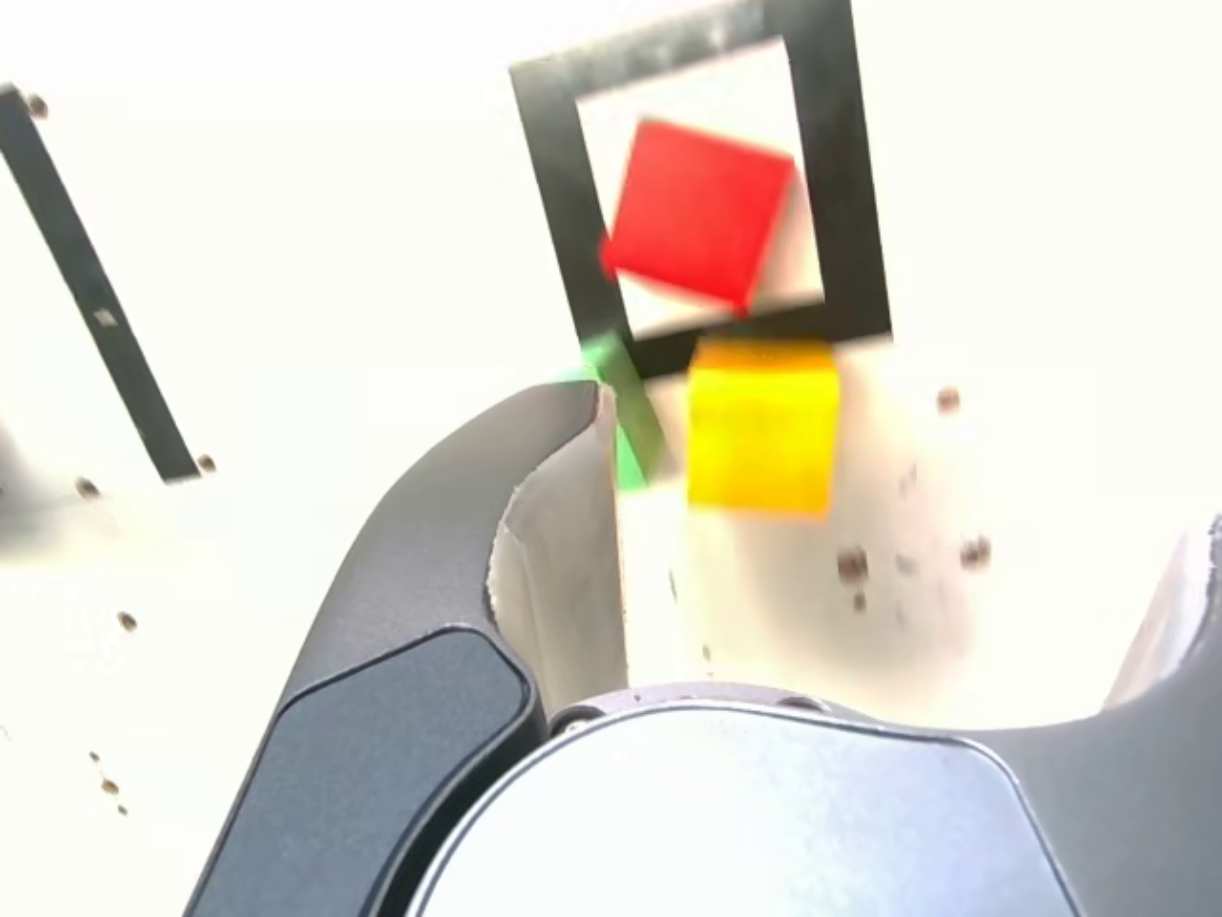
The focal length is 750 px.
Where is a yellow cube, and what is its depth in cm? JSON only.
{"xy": [764, 423], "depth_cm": 20.4}
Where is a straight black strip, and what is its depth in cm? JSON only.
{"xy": [84, 289], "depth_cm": 27.9}
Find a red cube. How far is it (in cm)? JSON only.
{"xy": [699, 211], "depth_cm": 18.8}
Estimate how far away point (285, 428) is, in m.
0.285
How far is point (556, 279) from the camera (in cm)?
24.2
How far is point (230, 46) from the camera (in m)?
0.235
